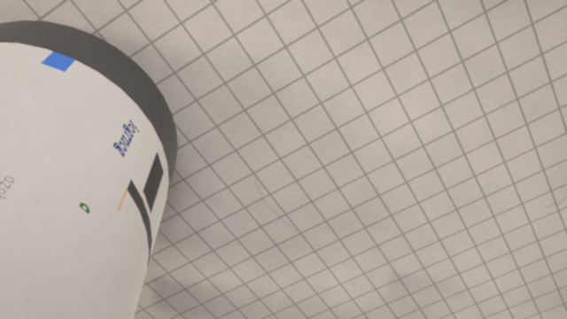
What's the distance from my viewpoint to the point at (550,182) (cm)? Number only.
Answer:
13.6
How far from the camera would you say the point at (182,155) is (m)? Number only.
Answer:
0.126
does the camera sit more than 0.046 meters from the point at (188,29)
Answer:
yes
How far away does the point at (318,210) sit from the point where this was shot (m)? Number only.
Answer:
0.138
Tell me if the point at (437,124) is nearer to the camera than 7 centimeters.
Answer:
no
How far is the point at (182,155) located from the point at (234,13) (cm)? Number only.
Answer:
4.0
